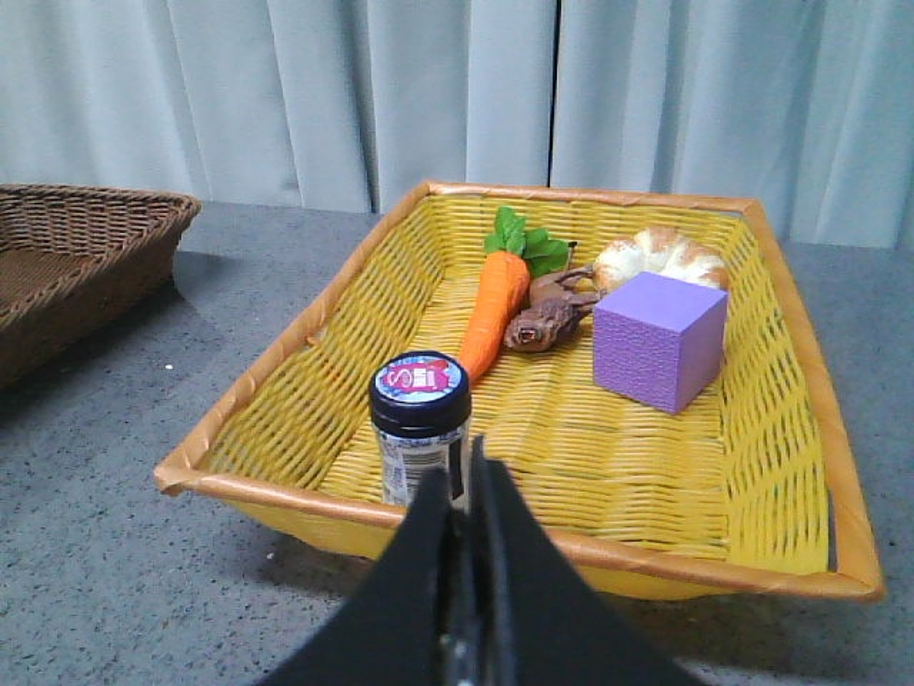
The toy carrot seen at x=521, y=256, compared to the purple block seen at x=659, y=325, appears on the left side in the image.
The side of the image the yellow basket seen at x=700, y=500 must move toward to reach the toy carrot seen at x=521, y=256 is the left.
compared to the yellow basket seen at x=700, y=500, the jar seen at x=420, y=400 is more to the left in this shot.
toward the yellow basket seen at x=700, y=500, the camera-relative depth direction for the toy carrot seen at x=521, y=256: closer
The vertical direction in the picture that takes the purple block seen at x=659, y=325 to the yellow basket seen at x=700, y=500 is down.
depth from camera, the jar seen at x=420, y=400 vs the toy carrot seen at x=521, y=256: closer
